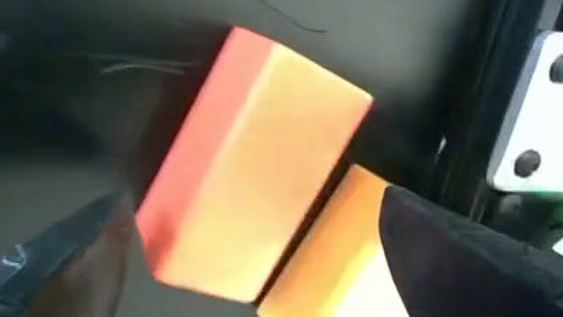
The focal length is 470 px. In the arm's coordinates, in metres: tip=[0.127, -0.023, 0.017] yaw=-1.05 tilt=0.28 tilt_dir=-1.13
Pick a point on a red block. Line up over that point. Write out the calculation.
Red block: pixel (204, 172)
Going straight down, the gripper lands at: (258, 203)
Gap right in the picture ≈ -0.013 m
Gap up in the picture ≈ 0.010 m
Picture right, in the arm's axes = (cos(yaw), sin(yaw)) = (cos(-1.05), sin(-1.05)) = (0.498, -0.867)
Picture up, in the arm's axes = (-sin(yaw), cos(yaw)) = (0.867, 0.498)
Move = gap right × picture right + gap up × picture up = -0.013 × (0.498, -0.867) + 0.010 × (0.867, 0.498) = (0.002, 0.016) m
Target = tip + move = (0.127, -0.023) + (0.002, 0.016) = (0.129, -0.007) m
Distance to move = √(0.002² + 0.016²) = 0.016 m
Lined up to begin with (within 0.02 m)? 0.016 < 0.02, so yes
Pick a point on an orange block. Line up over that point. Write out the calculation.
Orange block: pixel (331, 279)
Going straight down, the gripper lands at: (258, 203)
Gap right in the picture ≈ 0.025 m
Gap up in the picture ≈ -0.029 m
Picture right, in the arm's axes = (cos(yaw), sin(yaw)) = (cos(-1.05), sin(-1.05)) = (0.498, -0.867)
Picture up, in the arm's axes = (-sin(yaw), cos(yaw)) = (0.867, 0.498)
Move = gap right × picture right + gap up × picture up = 0.025 × (0.498, -0.867) + (-0.029) × (0.867, 0.498) = (-0.013, -0.036) m
Target = tip + move = (0.127, -0.023) + (-0.013, -0.036) = (0.114, -0.059) m
Distance to move = √((-0.013)² + (-0.036)²) = 0.038 m
Lined up to begin with (within 0.02 m)? 0.038 ≥ 0.02, so no
